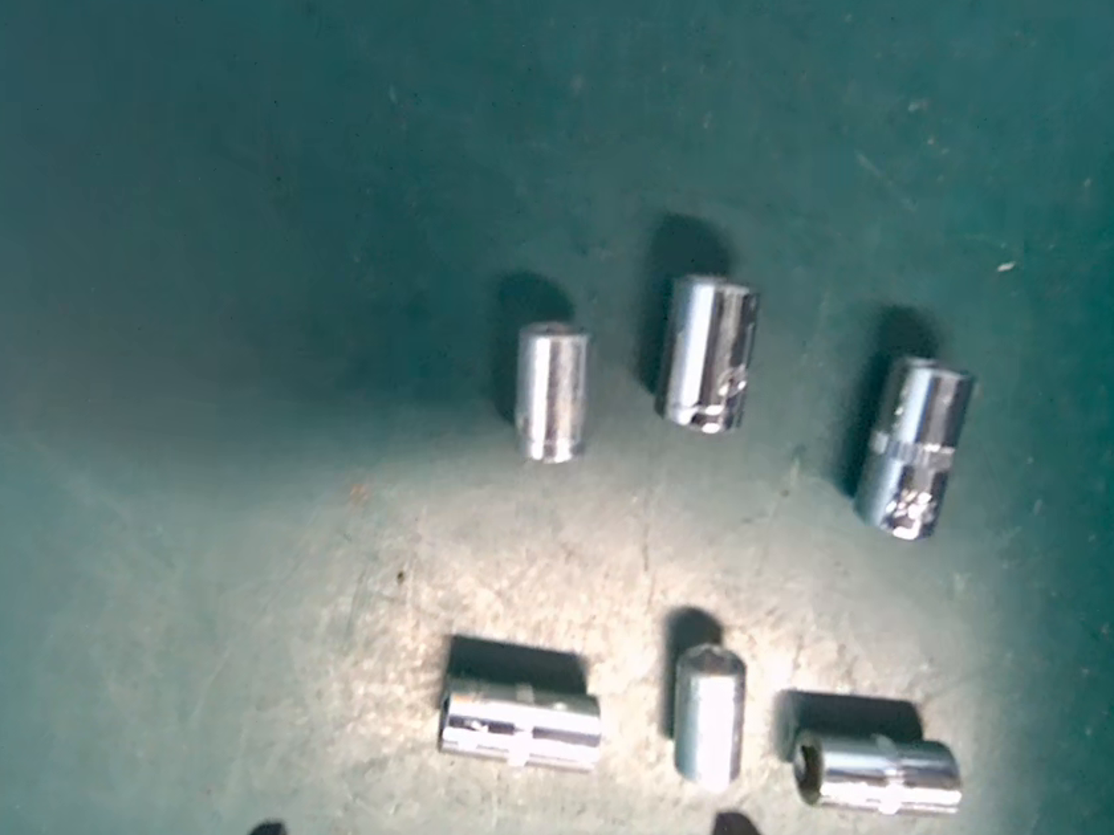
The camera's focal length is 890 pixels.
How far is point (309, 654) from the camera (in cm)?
14.7
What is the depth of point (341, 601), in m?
0.145
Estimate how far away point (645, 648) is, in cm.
15.1
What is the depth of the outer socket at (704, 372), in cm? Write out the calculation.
True span ≈ 2.2 cm
Edge pixels: (696, 430), (718, 278)
Span in pixels = √((718 − 696)² + (430 − 278)²) = 154 px
Distance from the camera = focal length × true span / span in pixels = 890 × 2.2 / 154 = 12.7 cm
